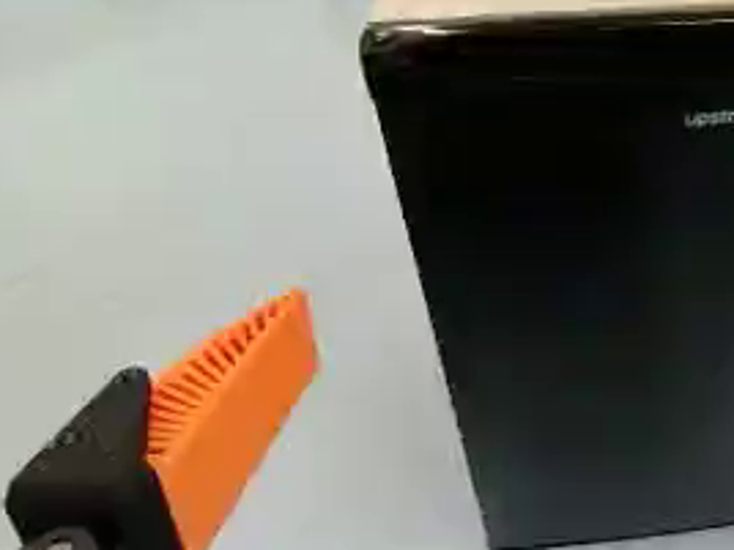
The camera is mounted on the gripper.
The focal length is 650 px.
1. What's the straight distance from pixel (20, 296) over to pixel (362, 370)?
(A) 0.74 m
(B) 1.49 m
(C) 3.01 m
A
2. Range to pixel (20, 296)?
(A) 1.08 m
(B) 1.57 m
B
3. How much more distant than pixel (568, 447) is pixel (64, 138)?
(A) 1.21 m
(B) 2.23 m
A
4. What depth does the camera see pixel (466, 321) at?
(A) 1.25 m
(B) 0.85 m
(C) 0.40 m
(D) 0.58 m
D
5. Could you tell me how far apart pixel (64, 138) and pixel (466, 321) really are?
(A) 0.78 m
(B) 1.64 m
B
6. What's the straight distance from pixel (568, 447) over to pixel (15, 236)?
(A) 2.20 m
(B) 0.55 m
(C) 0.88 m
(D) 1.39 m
D
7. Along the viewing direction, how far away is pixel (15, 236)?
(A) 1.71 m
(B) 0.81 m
A
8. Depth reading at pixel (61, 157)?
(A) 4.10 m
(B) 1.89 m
B
